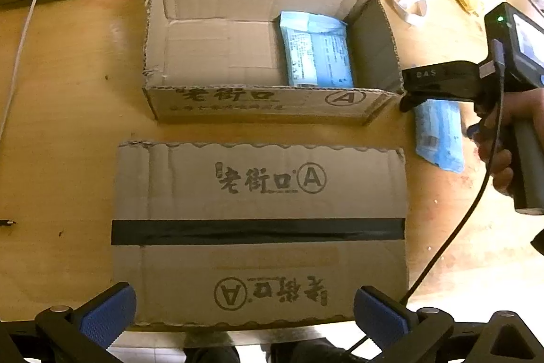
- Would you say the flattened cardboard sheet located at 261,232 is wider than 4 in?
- Yes.
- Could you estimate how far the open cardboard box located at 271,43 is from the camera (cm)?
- The depth is 34.2 cm.
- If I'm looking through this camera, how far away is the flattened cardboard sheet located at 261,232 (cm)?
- I'd say 23.6 cm.
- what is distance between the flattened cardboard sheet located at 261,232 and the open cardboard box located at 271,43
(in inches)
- Somewhere around 8.6 in.
